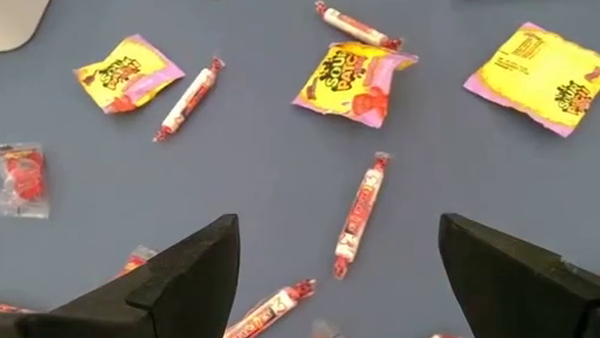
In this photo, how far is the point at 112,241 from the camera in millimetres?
277

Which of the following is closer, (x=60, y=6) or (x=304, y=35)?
(x=304, y=35)

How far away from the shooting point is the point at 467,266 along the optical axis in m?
0.090

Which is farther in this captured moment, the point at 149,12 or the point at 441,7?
the point at 149,12

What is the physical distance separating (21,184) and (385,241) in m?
0.289

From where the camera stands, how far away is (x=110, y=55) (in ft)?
1.188

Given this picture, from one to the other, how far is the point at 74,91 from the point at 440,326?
1.198 feet

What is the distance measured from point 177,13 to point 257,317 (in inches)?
12.17

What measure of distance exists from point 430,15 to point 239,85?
0.176 metres

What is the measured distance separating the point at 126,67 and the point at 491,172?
31.7cm

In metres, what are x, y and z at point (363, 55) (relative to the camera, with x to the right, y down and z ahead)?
(0.048, -0.085, 0.285)

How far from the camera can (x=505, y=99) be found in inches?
10.53

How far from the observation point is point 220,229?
0.092 m

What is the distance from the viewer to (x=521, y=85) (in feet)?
0.864

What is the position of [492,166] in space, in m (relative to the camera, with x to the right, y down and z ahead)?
(0.131, -0.002, 0.254)

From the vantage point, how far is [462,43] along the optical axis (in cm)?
30.6

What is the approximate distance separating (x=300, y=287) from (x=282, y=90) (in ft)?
0.527

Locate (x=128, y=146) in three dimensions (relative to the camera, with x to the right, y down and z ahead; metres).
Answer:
(-0.143, -0.018, 0.316)

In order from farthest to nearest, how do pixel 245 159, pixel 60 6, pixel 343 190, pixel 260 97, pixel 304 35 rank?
pixel 60 6 → pixel 304 35 → pixel 260 97 → pixel 245 159 → pixel 343 190

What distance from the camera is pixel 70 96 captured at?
356 millimetres

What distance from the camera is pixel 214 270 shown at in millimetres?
84

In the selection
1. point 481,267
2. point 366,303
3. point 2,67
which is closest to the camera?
point 481,267
